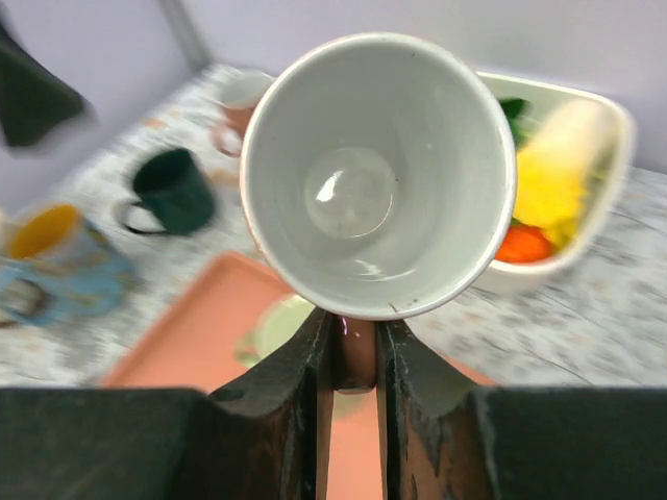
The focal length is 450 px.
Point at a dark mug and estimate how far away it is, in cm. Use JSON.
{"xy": [182, 182], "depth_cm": 54.0}
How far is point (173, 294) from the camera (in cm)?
54.1
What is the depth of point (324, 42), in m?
0.684
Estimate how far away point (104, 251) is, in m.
0.507
